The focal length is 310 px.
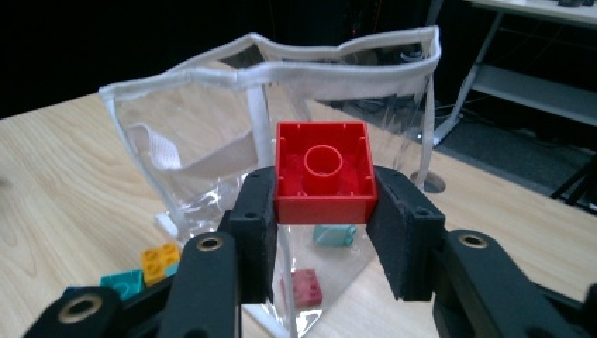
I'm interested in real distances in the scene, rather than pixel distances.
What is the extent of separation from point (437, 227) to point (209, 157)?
164 mm

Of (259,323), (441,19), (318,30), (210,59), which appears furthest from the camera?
(441,19)

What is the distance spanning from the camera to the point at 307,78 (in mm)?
173

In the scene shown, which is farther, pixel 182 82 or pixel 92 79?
pixel 92 79

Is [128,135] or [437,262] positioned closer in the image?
[437,262]

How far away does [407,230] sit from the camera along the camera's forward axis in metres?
0.071

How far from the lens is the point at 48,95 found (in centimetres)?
113.3

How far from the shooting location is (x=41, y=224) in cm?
31.7

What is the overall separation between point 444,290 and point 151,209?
34.2 cm

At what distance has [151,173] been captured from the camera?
0.270 metres

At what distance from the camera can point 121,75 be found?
1312 millimetres

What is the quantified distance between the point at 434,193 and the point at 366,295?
18.7 centimetres

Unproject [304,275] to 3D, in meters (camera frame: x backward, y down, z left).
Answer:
(-0.290, 0.100, -0.006)

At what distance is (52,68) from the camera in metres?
1.107

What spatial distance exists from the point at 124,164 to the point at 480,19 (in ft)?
6.285

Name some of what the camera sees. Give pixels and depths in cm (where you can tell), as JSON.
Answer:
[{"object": "red brick", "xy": [324, 171]}, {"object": "bag", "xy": [282, 78], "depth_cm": 16.9}]

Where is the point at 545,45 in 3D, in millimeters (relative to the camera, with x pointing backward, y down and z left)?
(-1543, -627, -1257)

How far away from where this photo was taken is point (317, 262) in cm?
30.8
